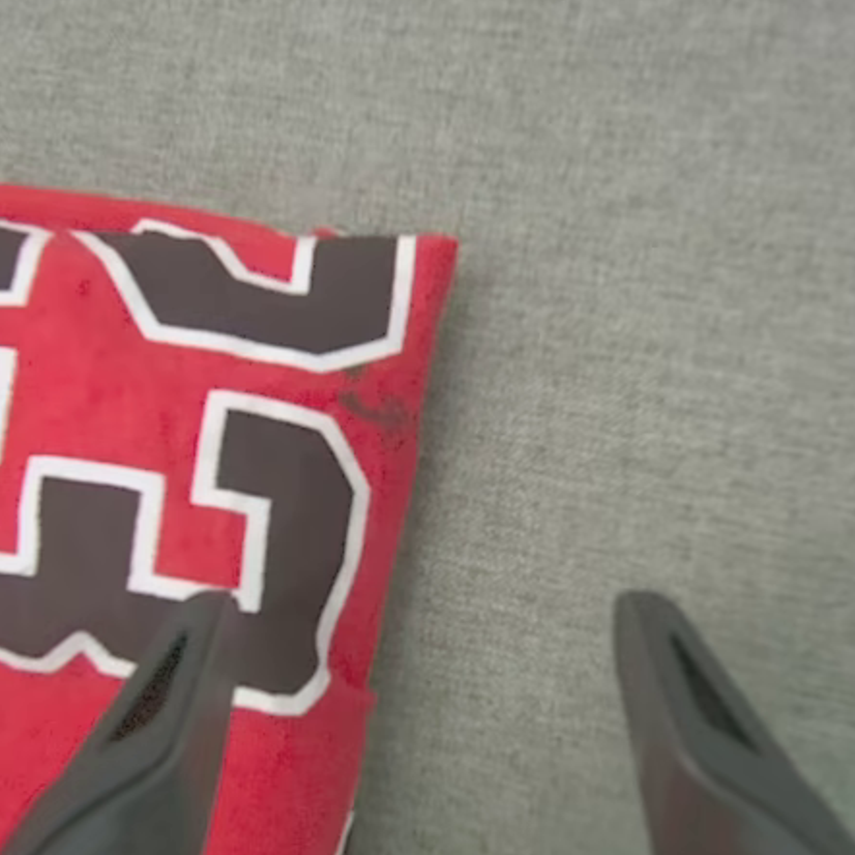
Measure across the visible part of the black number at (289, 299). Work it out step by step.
Physical size ≈ 4.0 cm
Opposite edges: (121, 289), (403, 306)
Apparent size = √((403 - 121)² + (306 - 289)²) = 283 px
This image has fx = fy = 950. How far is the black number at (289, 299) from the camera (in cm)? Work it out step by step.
Distance from the camera = focal length × physical size / apparent size = 950 × 4.0 / 283 = 13.4 cm
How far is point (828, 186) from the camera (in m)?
0.15
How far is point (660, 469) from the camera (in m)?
0.15
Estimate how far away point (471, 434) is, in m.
0.16
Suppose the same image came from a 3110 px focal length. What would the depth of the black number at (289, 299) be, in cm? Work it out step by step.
Distance from the camera = focal length × physical size / apparent size = 3110 × 4.0 / 283 = 44.0 cm
